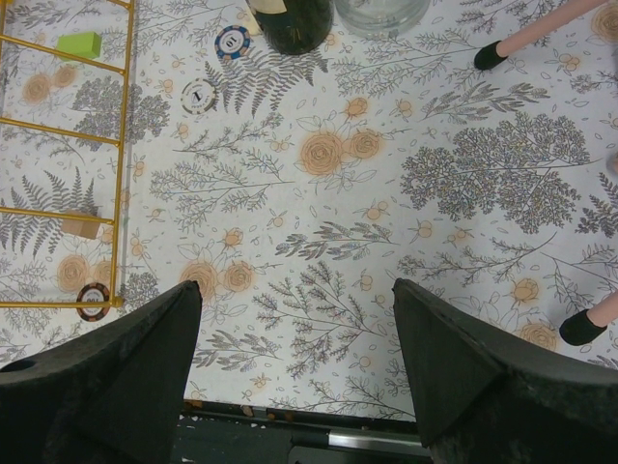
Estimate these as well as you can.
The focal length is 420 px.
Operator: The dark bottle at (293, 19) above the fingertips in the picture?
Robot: Yes.
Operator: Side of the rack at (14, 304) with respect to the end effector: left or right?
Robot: Left.
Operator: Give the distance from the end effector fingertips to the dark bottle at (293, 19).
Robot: 0.309 meters.
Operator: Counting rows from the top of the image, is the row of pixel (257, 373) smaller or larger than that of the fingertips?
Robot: Larger.
